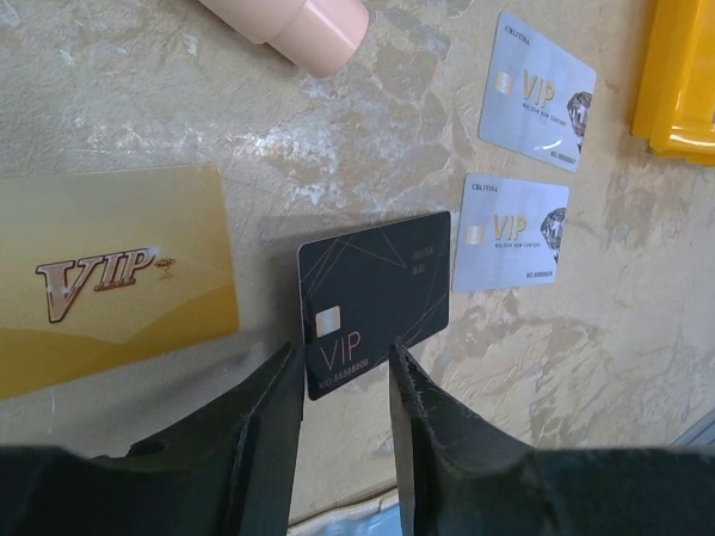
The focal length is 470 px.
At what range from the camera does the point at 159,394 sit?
14.1cm

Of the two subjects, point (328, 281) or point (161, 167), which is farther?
point (328, 281)

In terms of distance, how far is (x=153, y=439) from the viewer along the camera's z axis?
0.250 feet

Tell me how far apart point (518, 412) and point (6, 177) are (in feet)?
0.845

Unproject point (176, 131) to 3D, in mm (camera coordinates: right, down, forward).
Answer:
(-50, -38, 130)

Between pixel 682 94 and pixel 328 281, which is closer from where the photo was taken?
pixel 328 281

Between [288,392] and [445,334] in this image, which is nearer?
[288,392]

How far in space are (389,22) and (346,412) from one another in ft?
0.485

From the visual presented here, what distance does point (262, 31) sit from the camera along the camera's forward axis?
0.121 meters

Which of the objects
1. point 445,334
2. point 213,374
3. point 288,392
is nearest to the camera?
point 288,392

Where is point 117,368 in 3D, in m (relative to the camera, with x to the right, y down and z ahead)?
(-0.068, 0.029, 0.133)

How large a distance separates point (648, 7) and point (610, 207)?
11.5 cm

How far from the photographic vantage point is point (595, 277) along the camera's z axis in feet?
0.950

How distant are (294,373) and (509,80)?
6.37 inches

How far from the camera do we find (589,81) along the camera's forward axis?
9.57 inches

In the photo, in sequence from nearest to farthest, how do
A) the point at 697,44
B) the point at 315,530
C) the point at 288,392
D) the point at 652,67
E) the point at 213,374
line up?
the point at 288,392 < the point at 213,374 < the point at 315,530 < the point at 697,44 < the point at 652,67

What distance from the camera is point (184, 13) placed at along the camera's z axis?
126 millimetres

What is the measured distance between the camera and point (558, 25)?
21.9 cm

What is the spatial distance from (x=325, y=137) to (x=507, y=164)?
101 millimetres

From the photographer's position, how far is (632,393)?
365 millimetres

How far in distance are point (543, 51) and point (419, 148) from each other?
9.0 cm

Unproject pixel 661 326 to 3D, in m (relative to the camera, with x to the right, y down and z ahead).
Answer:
(0.253, 0.049, 0.376)

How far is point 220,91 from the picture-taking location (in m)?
0.135
